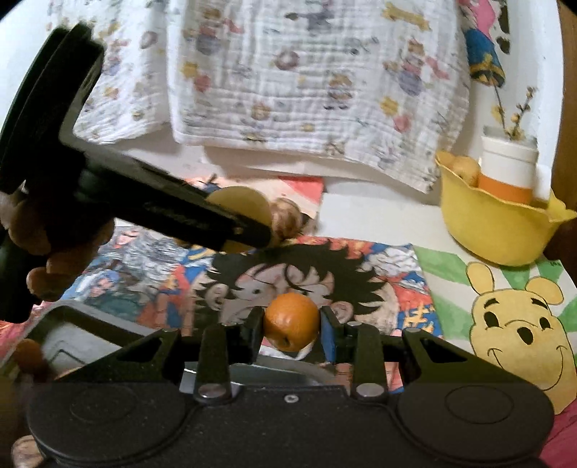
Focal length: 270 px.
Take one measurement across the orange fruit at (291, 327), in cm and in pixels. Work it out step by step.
Real size ≈ 3.1 cm
Edge pixels: (291, 292), (291, 351)
Size in pixels = 351 - 292 = 59 px
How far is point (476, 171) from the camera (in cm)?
28.9
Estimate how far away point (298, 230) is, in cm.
32.9
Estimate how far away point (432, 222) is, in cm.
36.7
